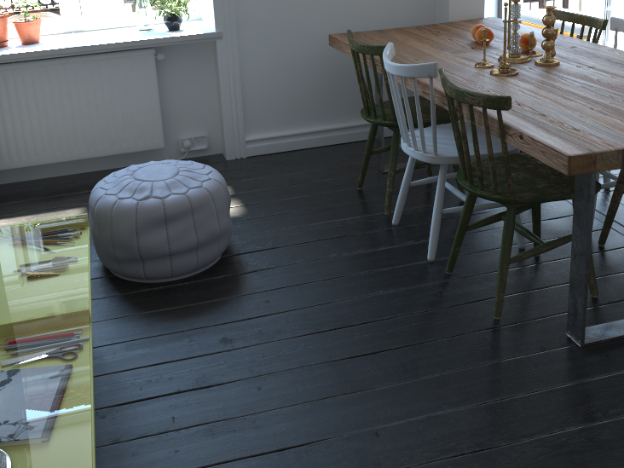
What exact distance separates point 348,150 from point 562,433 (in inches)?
99.2

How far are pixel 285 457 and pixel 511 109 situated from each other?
136 centimetres

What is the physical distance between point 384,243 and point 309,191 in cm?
71

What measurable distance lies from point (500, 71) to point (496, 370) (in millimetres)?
1255

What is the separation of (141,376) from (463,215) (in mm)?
1324

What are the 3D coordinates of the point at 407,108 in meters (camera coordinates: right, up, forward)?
(0.38, 0.50, 3.00)

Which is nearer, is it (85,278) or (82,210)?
(82,210)

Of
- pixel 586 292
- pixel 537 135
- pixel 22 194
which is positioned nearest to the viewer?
pixel 537 135

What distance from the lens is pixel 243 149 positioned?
14.5ft

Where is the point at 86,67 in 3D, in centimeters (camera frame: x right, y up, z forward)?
(-124, 91, 400)

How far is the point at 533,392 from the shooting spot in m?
2.40

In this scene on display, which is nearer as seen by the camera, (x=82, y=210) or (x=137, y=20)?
(x=82, y=210)

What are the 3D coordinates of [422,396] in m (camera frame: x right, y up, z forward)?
(0.33, -0.48, 2.39)

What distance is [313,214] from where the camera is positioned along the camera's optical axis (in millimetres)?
3645

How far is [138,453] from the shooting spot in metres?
2.21

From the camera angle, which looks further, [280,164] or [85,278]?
[85,278]

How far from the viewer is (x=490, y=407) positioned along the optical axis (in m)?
2.33

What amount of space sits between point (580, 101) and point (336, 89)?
199 centimetres

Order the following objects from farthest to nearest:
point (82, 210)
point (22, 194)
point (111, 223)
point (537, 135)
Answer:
1. point (22, 194)
2. point (82, 210)
3. point (111, 223)
4. point (537, 135)

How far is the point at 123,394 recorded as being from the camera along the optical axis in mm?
2452

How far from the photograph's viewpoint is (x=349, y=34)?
11.6 ft

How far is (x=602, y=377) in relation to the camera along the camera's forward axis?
2.44m

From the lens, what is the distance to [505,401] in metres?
2.36
